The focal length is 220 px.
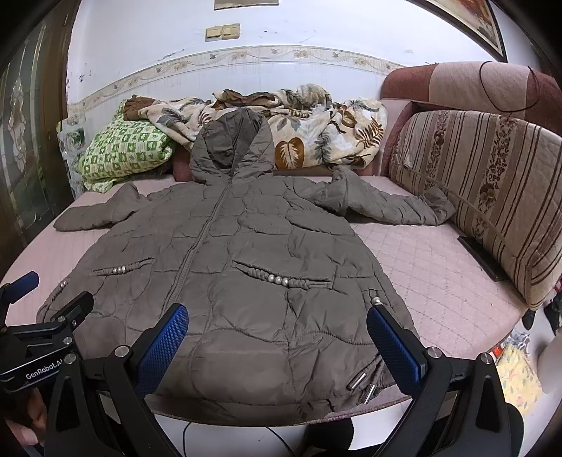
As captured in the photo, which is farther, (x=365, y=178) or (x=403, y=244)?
(x=365, y=178)

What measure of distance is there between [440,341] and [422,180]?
58.2 cm

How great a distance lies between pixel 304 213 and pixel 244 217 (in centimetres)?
11.7

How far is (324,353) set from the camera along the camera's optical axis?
0.184 meters

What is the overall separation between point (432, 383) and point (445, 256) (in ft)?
1.366

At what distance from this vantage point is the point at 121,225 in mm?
393

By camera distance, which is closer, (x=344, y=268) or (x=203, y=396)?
(x=203, y=396)

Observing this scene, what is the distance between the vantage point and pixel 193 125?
677 millimetres

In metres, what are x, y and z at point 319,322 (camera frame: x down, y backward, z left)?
(0.084, -0.213, -0.044)

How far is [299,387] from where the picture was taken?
0.160 meters

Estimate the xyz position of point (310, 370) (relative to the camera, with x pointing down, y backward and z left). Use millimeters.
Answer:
(117, -172, -30)

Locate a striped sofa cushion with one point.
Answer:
(492, 197)

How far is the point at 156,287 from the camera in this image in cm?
24.8

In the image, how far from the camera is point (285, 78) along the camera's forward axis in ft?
2.721

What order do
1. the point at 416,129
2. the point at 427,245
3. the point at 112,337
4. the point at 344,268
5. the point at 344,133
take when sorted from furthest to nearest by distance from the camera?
the point at 344,133
the point at 416,129
the point at 427,245
the point at 344,268
the point at 112,337

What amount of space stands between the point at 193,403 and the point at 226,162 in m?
0.684

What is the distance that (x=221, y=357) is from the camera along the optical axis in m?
0.177

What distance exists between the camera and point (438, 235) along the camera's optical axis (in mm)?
414
